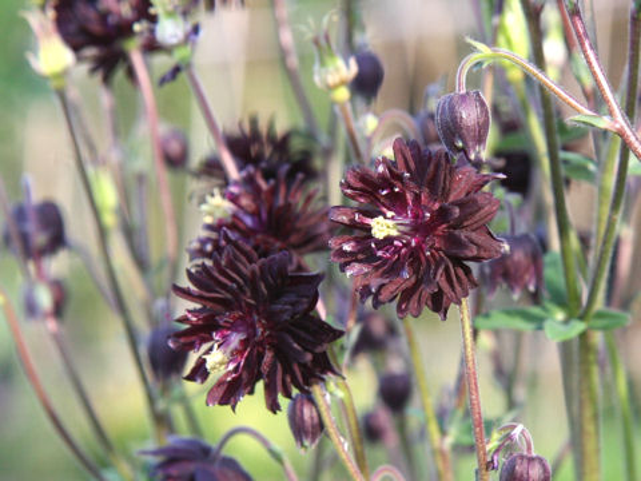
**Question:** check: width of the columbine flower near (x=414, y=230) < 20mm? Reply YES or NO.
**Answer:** NO

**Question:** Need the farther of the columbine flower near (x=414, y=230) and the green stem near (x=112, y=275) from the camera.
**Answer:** Probably the green stem.

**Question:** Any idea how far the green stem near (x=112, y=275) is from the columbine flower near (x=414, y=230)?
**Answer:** Estimated: 0.134m.

